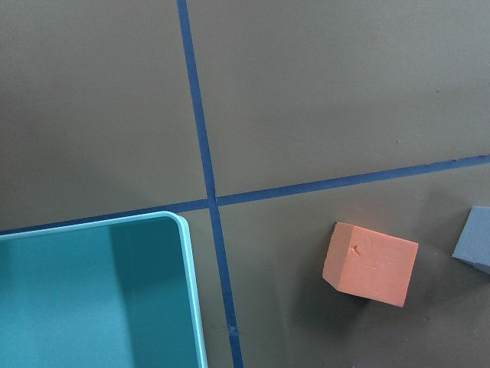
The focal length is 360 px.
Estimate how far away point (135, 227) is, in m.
0.367
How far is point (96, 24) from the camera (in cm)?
37.0
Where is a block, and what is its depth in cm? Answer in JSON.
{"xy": [368, 262], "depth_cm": 32.1}
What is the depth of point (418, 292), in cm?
38.3
